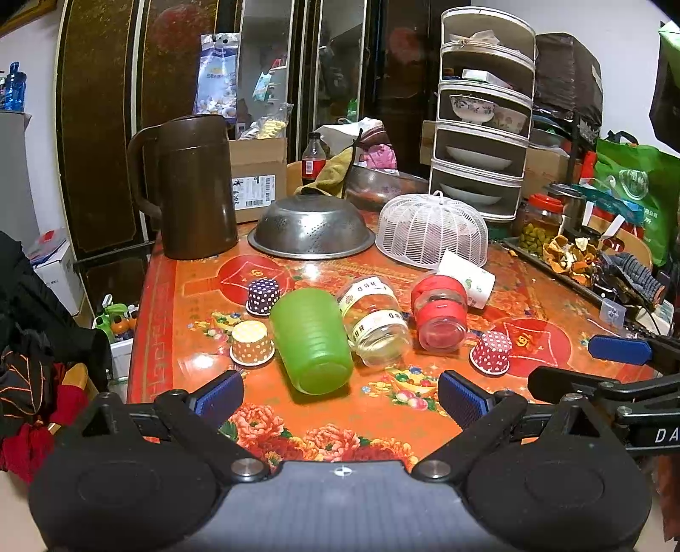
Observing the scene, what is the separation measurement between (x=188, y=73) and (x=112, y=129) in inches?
12.65

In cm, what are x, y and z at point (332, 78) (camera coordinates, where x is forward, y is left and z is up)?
(105.3, 3.3, 90.4)

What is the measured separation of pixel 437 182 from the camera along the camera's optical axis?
0.700 m

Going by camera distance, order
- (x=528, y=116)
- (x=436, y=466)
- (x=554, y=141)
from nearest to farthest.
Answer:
(x=436, y=466), (x=528, y=116), (x=554, y=141)

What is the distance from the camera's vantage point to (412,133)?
1351 millimetres

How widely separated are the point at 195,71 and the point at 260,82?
25.0 cm

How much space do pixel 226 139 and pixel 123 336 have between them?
2.751 feet

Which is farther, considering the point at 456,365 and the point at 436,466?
the point at 456,365

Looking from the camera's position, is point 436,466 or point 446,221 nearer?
point 436,466

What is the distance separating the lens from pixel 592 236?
548 mm

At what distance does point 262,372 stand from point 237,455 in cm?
25.2

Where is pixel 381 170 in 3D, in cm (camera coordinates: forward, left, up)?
(74.9, -10.3, 33.0)

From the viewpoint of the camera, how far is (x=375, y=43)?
99.4 centimetres

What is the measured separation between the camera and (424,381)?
30.8 cm

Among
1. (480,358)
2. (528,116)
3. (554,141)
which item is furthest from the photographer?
(554,141)

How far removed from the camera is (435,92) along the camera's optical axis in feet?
3.979

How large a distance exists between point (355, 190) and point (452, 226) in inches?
13.76

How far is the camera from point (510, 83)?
19.57 inches

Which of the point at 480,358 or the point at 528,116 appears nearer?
the point at 480,358

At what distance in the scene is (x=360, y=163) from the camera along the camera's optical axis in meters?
0.755

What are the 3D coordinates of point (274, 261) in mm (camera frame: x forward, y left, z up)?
(528, 111, 66)

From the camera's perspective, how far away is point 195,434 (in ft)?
0.229

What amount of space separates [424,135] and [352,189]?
797 mm
